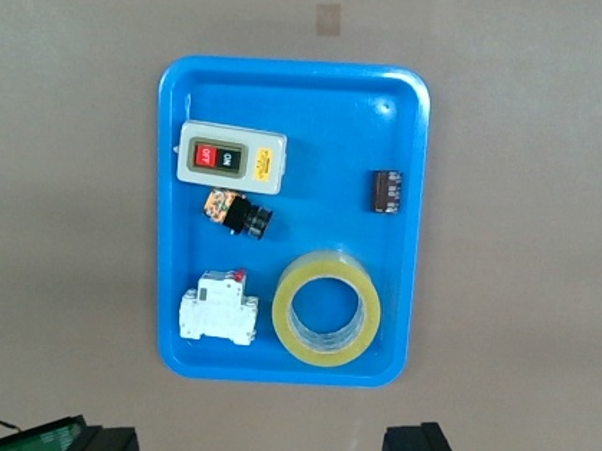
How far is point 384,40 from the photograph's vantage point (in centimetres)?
55.4

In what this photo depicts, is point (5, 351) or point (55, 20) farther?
point (5, 351)

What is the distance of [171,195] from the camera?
554 mm

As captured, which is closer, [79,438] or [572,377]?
[79,438]

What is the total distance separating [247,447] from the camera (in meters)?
0.636

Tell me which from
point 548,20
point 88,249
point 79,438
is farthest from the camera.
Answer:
point 88,249

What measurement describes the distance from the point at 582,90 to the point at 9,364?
2.239 ft

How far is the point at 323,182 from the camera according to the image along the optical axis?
580 mm

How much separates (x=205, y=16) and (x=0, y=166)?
0.265 meters

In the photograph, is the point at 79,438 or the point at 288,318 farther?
the point at 288,318

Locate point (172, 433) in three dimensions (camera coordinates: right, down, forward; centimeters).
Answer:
(-14.9, 24.1, 63.3)

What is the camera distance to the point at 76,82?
563mm

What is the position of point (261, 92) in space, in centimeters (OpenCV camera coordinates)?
(-4.0, -13.3, 56.3)

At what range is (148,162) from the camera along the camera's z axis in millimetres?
577

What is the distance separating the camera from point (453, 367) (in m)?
0.617

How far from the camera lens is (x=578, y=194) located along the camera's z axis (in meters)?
0.580

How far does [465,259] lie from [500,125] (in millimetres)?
144

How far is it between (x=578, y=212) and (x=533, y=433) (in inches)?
10.17

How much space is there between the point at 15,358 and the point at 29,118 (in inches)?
10.59

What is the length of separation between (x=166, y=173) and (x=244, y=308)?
15.7 cm

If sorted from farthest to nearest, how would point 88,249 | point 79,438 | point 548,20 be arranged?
point 88,249
point 548,20
point 79,438

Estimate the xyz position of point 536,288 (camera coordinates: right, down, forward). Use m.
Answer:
(0.255, 0.069, 0.600)

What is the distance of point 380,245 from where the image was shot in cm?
59.2
